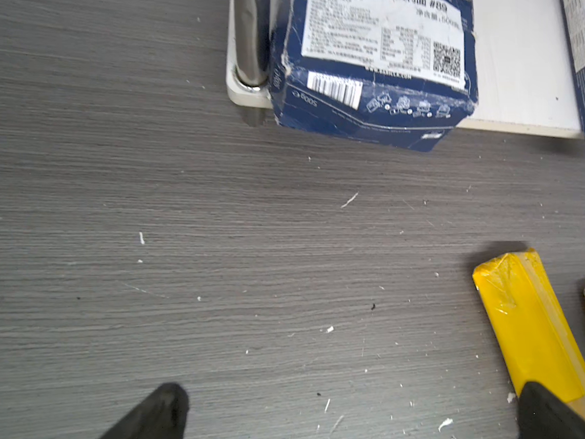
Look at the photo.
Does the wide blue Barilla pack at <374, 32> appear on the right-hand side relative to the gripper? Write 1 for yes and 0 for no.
1
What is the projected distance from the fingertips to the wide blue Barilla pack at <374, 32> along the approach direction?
Still 19.9 centimetres.
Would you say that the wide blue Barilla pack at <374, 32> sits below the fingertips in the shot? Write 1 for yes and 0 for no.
0.
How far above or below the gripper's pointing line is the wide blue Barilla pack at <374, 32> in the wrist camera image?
It's 8.3 centimetres up.
